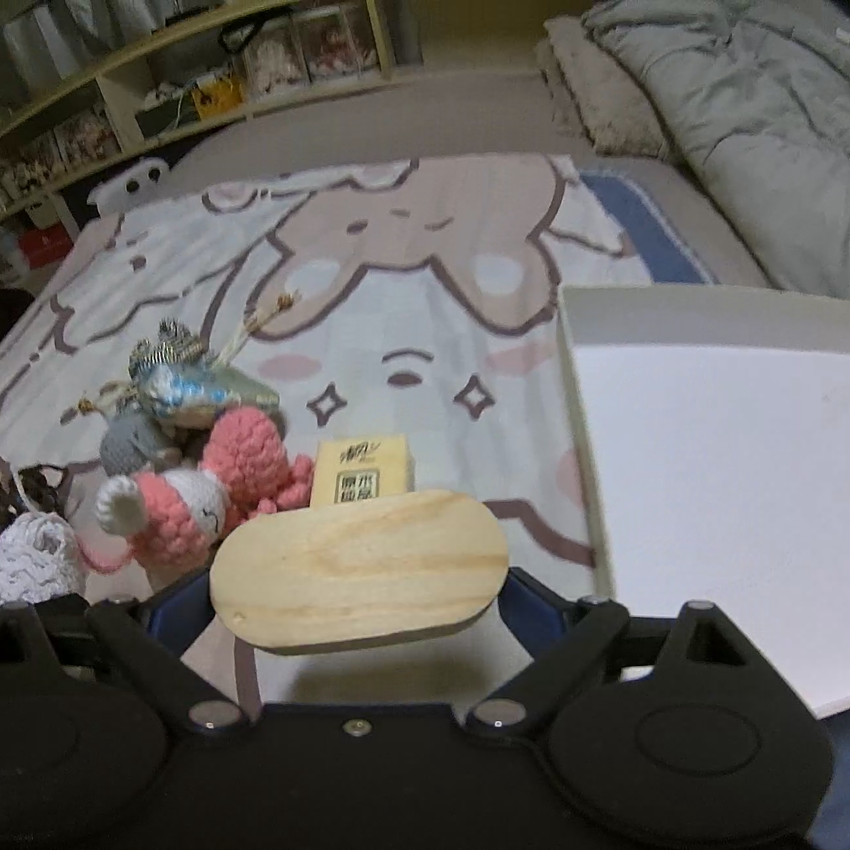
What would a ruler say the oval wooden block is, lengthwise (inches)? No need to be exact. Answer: around 3 inches
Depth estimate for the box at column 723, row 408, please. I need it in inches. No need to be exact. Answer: around 10 inches
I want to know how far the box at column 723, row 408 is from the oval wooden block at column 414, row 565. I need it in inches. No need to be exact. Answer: around 10 inches
